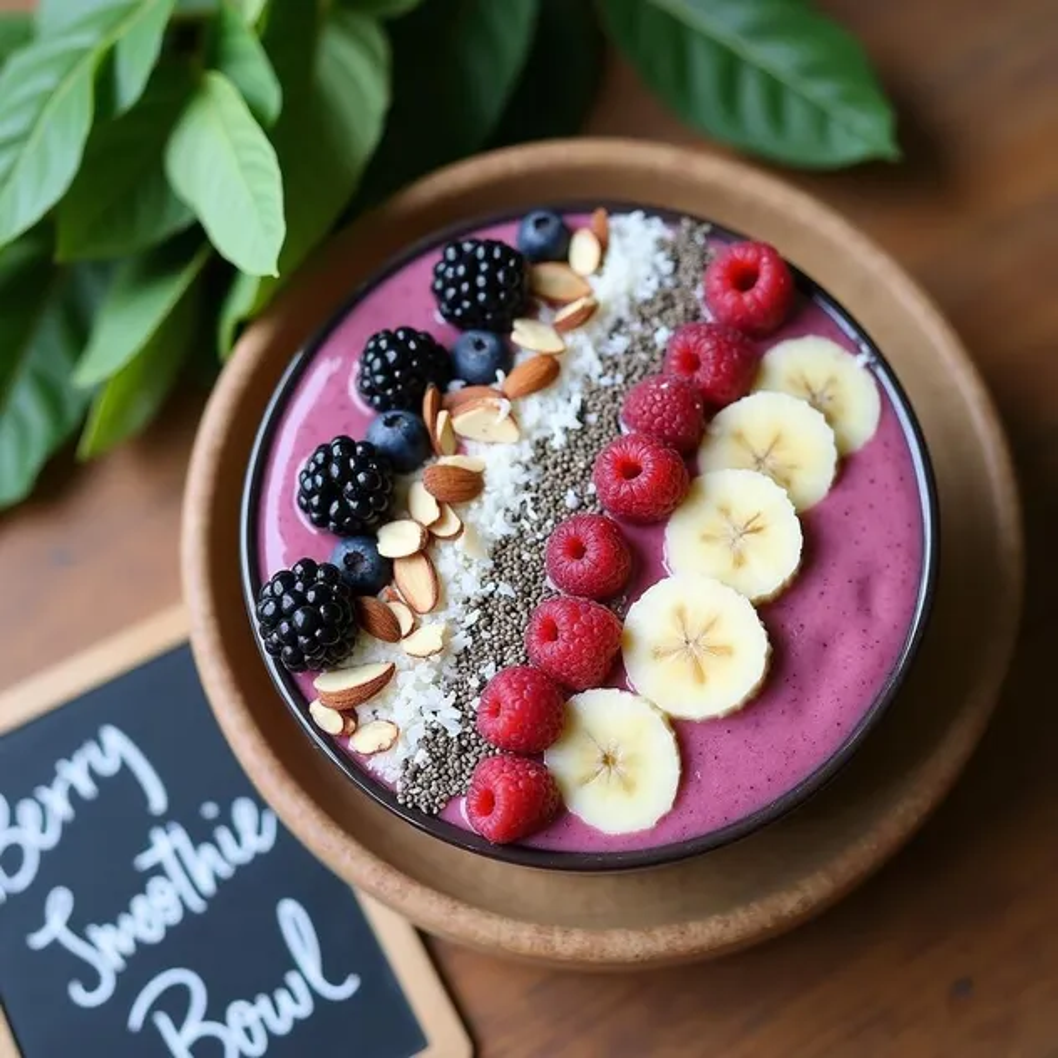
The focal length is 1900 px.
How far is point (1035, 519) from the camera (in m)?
0.495
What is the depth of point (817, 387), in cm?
44.9
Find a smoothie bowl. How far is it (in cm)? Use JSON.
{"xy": [590, 536], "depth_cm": 42.4}
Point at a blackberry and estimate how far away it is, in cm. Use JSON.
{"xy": [307, 616], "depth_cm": 41.5}
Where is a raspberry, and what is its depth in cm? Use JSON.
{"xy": [573, 641], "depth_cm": 41.7}
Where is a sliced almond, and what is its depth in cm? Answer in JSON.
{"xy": [354, 683], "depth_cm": 42.6}
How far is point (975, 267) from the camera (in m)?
0.517
